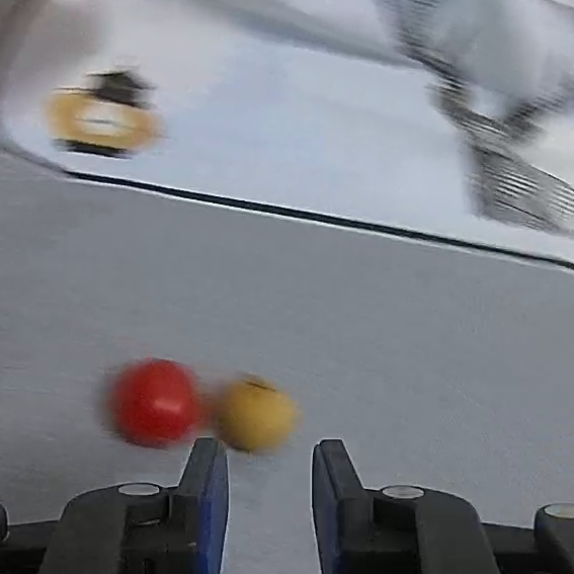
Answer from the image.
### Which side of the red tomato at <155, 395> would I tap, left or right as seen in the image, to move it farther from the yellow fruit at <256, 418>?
right

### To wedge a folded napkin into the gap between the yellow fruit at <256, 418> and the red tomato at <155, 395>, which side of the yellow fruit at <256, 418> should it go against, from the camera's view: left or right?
left

